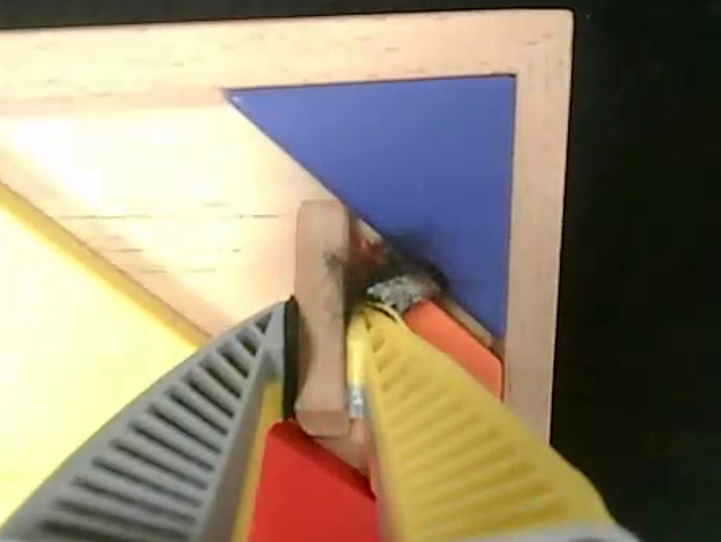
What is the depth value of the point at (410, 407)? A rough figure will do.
0.10 m
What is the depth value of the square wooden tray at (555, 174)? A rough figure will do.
0.13 m
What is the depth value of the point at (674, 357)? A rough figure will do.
0.15 m
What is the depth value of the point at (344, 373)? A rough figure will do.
0.13 m
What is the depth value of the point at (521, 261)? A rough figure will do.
0.14 m
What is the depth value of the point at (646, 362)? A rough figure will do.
0.15 m
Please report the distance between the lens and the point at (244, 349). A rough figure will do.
0.12 m
